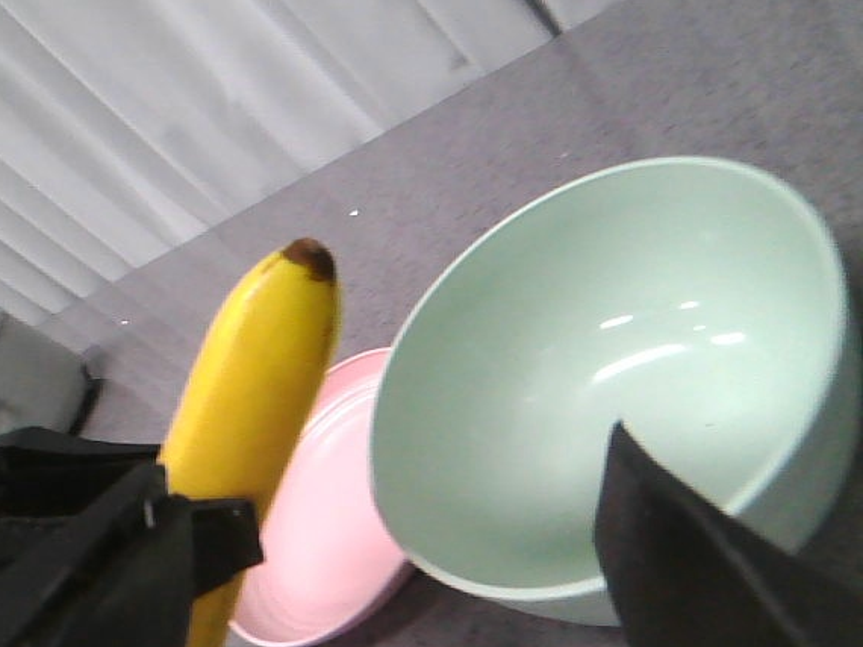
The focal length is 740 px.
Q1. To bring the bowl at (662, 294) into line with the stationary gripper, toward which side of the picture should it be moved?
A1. left

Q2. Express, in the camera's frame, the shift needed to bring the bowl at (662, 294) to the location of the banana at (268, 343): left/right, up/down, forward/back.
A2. 16.8 centimetres left / 1.6 centimetres down / 14.3 centimetres back

